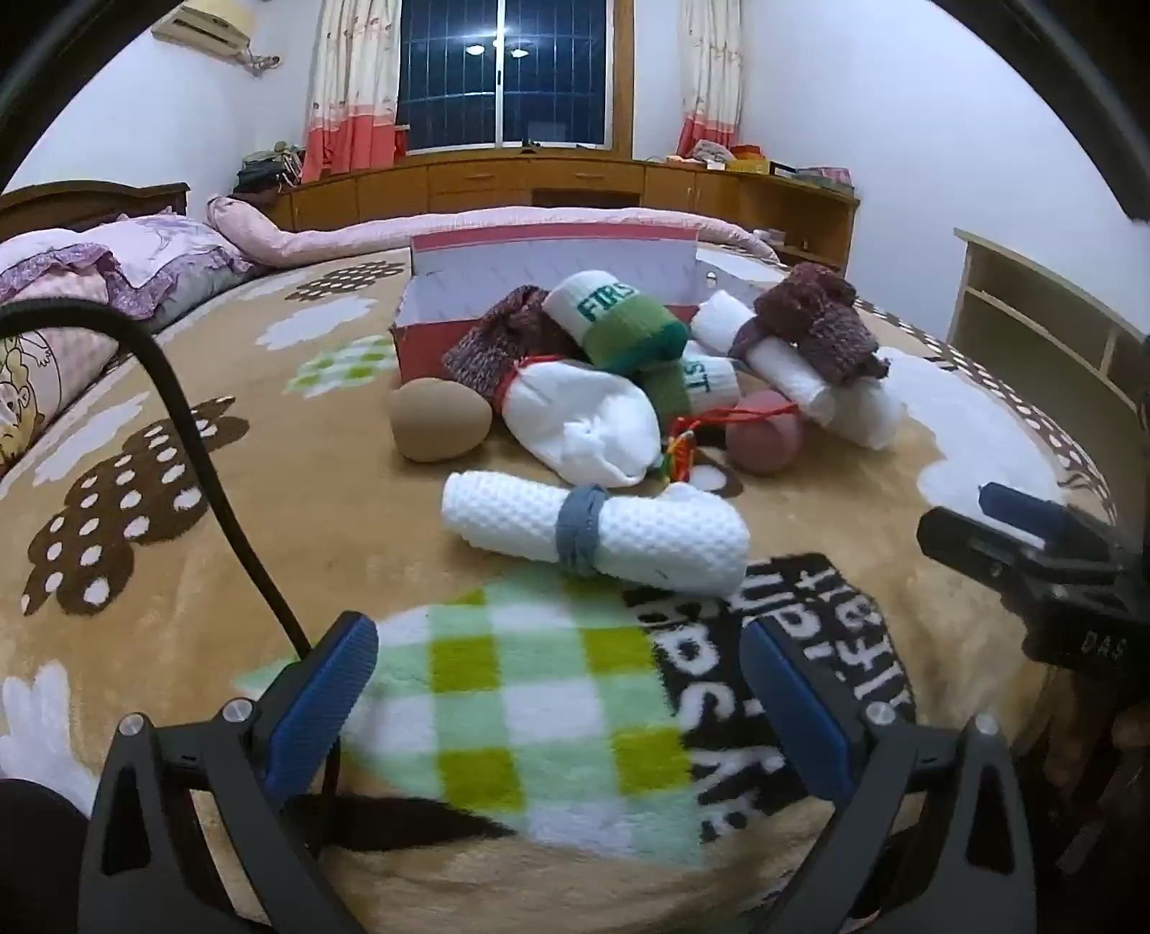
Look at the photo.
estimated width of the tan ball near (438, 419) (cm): 4.8
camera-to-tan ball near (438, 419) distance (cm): 19.2
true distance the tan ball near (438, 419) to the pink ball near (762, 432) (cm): 14.8
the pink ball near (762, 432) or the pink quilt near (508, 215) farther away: pink quilt
